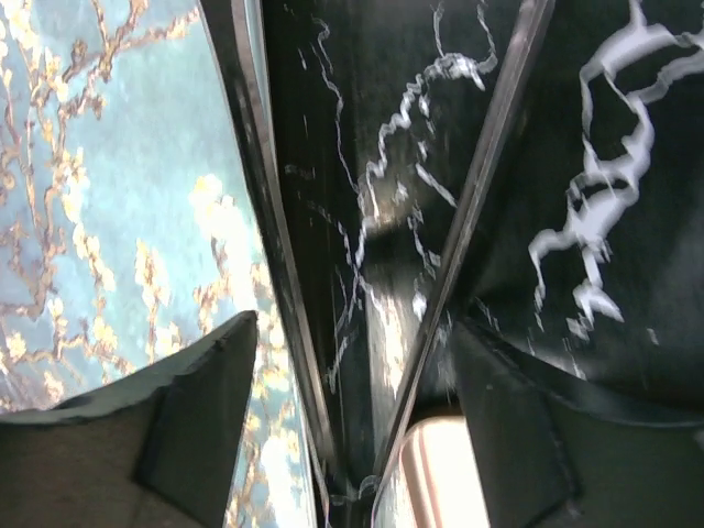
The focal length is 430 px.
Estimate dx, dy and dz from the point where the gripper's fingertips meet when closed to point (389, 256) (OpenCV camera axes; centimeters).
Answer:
(1.4, -2.4, 0.9)

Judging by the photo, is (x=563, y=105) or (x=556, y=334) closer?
(x=563, y=105)

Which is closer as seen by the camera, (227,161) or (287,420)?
(227,161)

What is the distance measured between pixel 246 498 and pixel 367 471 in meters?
0.080

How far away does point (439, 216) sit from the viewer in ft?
0.478

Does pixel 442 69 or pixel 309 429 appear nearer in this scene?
pixel 442 69

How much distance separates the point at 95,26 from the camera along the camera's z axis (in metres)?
0.174

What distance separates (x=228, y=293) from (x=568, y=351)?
0.136m

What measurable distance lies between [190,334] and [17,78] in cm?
14.6

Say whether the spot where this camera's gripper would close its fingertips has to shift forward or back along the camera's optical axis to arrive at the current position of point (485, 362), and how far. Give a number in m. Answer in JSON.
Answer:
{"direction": "back", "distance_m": 0.034}

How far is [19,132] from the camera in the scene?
213mm

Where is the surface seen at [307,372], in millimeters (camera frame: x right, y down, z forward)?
(-21, 45, 187)

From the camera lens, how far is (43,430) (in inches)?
2.04

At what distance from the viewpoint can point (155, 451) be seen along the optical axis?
0.263 feet

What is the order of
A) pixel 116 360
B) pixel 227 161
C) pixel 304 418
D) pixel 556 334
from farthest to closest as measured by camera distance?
pixel 116 360 → pixel 304 418 → pixel 227 161 → pixel 556 334

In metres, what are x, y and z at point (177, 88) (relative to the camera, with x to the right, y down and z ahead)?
(-0.070, -0.070, 0.167)

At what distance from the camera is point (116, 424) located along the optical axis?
67 mm

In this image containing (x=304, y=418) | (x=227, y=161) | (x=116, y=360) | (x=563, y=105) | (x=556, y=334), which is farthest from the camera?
(x=116, y=360)

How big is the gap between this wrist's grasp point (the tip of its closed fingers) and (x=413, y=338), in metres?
0.029

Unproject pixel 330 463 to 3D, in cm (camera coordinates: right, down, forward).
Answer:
(-1.2, 9.2, 20.2)

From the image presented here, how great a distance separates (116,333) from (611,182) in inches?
9.34

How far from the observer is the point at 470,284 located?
149 mm

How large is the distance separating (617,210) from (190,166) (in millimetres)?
155

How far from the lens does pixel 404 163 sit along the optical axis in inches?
5.71

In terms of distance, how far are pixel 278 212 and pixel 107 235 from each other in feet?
0.329

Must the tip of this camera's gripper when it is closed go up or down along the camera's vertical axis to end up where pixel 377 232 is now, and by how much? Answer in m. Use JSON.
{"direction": "up", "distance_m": 0.032}

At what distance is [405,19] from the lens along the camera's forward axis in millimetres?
131
